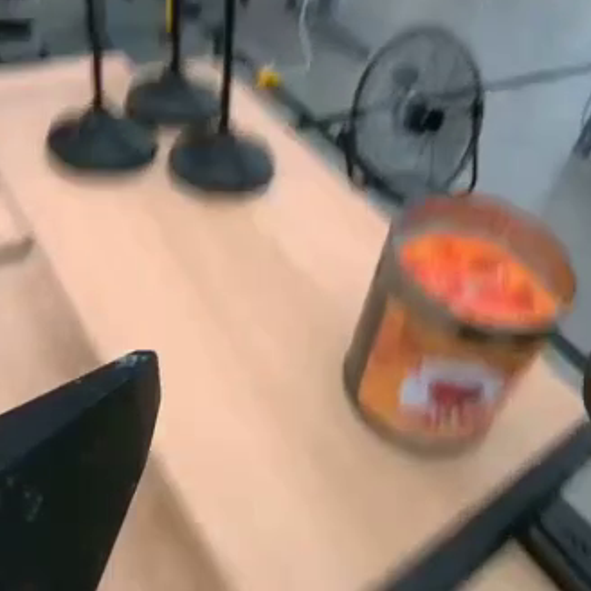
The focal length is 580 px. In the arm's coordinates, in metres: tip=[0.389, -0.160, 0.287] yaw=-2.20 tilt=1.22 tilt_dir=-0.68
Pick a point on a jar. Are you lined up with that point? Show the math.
Jar: at (454, 343)
Going straight down, the gripper lands: below the picture
Error right in the picture ≈ 0.049 m
Error up in the picture ≈ 0.073 m
Picture right, in the arm's axes = (cos(yaw), sin(yaw)) = (cos(-2.20), sin(-2.20)) = (-0.589, -0.808)
Picture up, in the arm's axes = (-sin(yaw), cos(yaw)) = (0.808, -0.589)
Move = error right · picture right + error up · picture up = 0.049 · (-0.589, -0.808) + 0.073 · (0.808, -0.589) = (0.030, -0.083) m
New position = tip + move = (0.389, -0.160) + (0.030, -0.083) = (0.419, -0.243) m
Distance to move = √(0.030² + (-0.083)²) = 0.088 m
Lined up (within 0.02 m)? 0.088 ≥ 0.02, so no
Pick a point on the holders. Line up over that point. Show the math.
Holders: at (218, 161)
Going straight down, the gripper lands: below the picture
Error right in the picture ≈ -0.058 m
Error up in the picture ≈ 0.255 m
Picture right, in the arm's axes = (cos(yaw), sin(yaw)) = (cos(-2.20), sin(-2.20)) = (-0.589, -0.808)
Picture up, in the arm's axes = (-sin(yaw), cos(yaw)) = (0.808, -0.589)
Move = error right · picture right + error up · picture up = -0.058 · (-0.589, -0.808) + 0.255 · (0.808, -0.589) = (0.240, -0.103) m
New position = tip + move = (0.389, -0.160) + (0.240, -0.103) = (0.629, -0.263) m
Distance to move = √(0.240² + (-0.103)²) = 0.261 m
Already lined up (within 0.02 m)? 0.261 ≥ 0.02, so no
